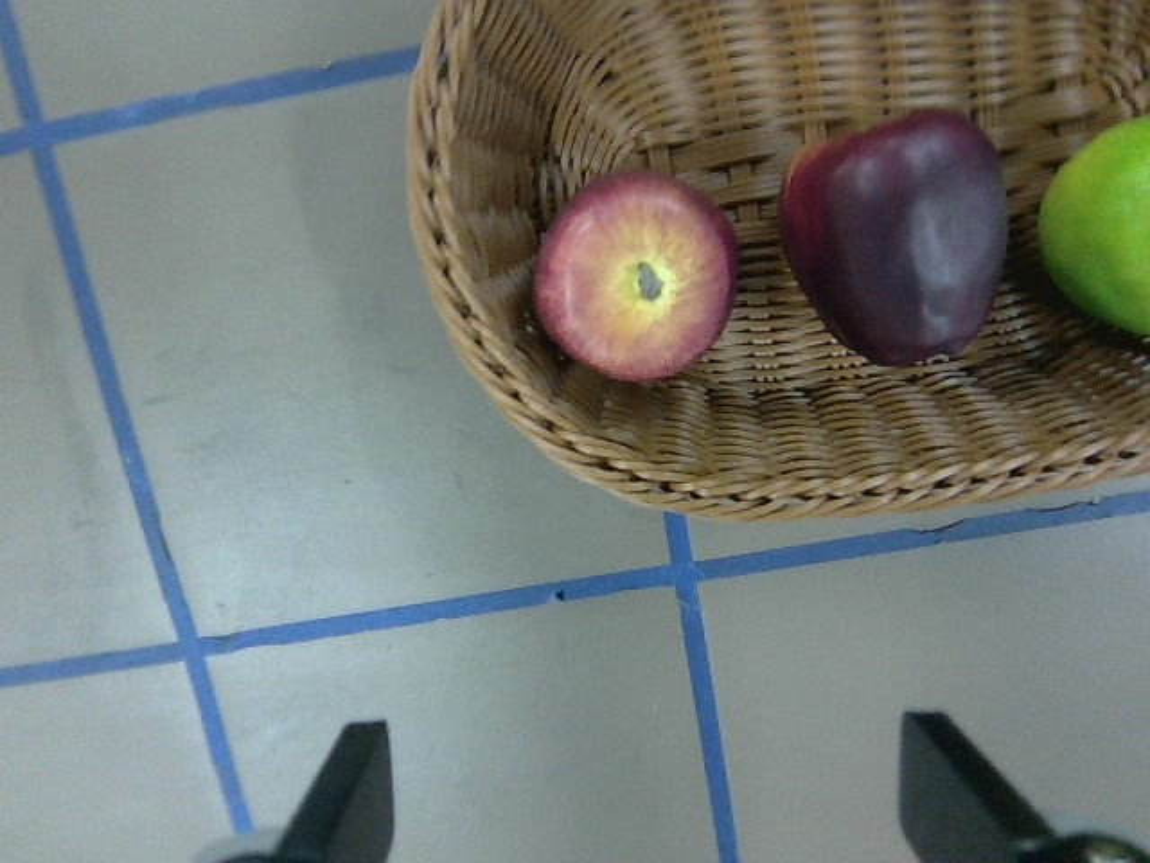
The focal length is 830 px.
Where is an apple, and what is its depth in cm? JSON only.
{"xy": [636, 270], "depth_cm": 28.1}
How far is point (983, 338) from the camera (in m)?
0.342
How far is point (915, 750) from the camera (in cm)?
13.9
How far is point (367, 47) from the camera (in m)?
0.335
